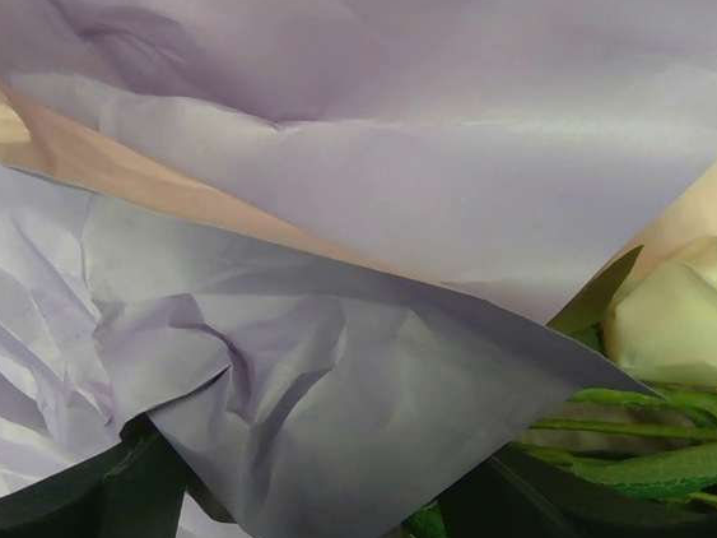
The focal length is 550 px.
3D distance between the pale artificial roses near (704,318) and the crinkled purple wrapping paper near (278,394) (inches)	3.7
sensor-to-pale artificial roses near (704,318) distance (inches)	4.9
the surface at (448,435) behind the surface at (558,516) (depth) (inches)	1.3
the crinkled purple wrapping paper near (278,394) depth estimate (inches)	4.3
